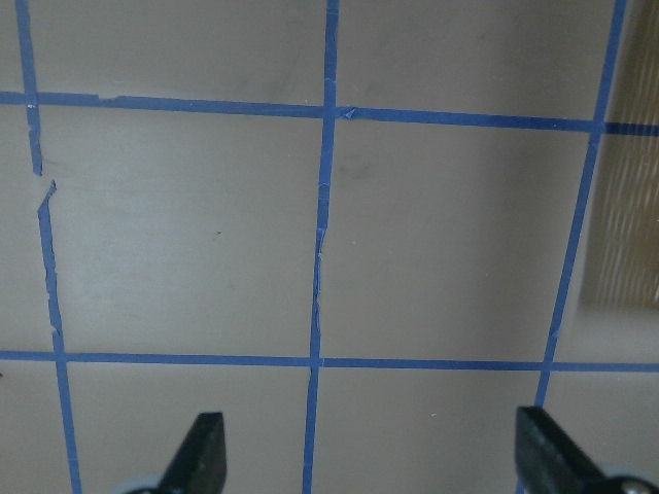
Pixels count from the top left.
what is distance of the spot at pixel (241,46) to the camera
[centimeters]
38.8
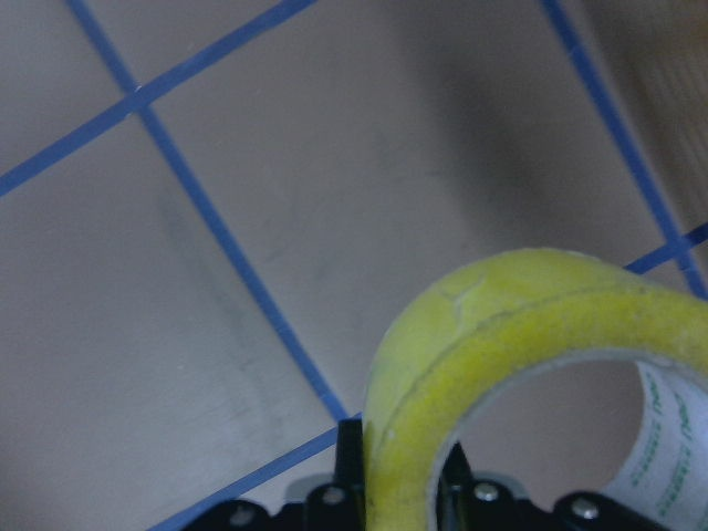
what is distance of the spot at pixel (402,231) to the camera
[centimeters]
31.7
